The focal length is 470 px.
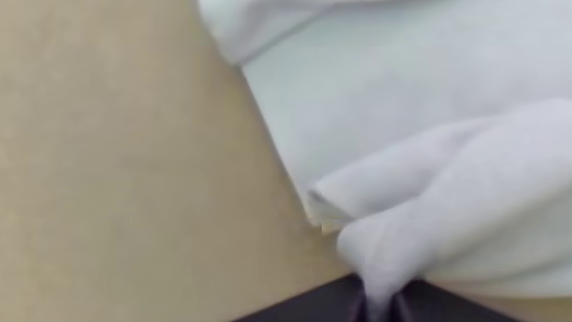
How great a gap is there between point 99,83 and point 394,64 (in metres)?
0.11

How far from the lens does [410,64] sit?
16.1 cm

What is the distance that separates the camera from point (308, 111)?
0.16m

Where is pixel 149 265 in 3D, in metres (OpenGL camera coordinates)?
(-0.052, -0.039, -0.168)

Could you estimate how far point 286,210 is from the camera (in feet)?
0.54

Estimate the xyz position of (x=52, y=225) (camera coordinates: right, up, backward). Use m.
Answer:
(-0.097, -0.025, -0.173)

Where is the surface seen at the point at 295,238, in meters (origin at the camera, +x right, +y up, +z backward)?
(0.003, -0.027, -0.163)

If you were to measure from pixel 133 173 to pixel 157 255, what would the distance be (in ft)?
0.10

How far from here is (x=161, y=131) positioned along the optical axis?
17.0 centimetres

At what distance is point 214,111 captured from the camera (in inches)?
6.61

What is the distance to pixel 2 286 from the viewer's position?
6.86 inches

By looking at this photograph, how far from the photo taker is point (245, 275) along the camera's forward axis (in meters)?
0.16

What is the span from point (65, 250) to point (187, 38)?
0.315 ft

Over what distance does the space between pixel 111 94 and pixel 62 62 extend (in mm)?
29

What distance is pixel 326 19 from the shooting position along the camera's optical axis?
166 millimetres

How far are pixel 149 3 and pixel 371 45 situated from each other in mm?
89

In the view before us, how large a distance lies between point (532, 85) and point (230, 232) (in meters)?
0.12

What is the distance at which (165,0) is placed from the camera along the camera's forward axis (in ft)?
0.56
